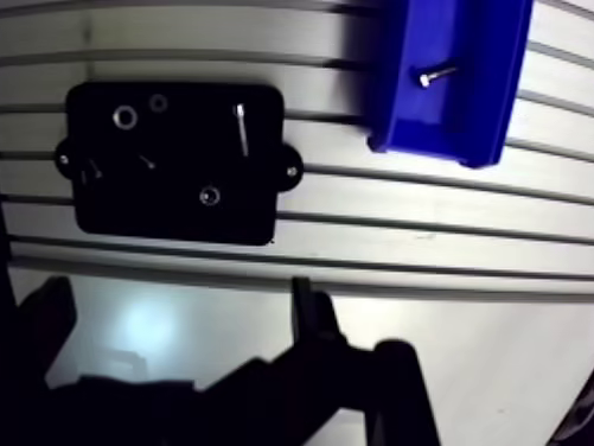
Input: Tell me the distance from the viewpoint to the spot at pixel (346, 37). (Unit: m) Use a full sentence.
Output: The estimated depth of the spot at pixel (346, 37) from the camera is 0.372 m.
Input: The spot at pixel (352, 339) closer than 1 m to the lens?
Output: yes
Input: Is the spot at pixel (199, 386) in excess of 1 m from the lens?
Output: no
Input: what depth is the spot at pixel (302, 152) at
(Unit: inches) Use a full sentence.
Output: Relative to the camera, the spot at pixel (302, 152) sits at a depth of 16.4 in.
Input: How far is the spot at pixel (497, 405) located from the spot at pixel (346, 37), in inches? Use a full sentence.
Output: The distance of the spot at pixel (497, 405) from the spot at pixel (346, 37) is about 20.5 in.
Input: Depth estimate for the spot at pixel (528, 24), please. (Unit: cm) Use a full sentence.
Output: From the lens, the spot at pixel (528, 24) is about 29.7 cm away.
